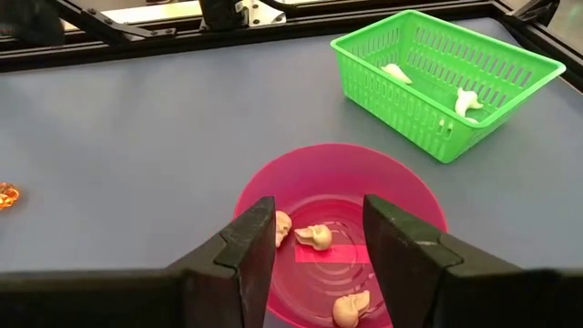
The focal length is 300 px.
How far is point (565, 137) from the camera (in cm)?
25.2
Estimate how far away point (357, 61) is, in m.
0.253
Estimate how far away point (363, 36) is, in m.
0.289
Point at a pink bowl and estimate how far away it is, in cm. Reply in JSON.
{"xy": [342, 197], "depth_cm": 22.1}
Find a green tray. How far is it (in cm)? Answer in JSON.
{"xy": [428, 82], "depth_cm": 31.4}
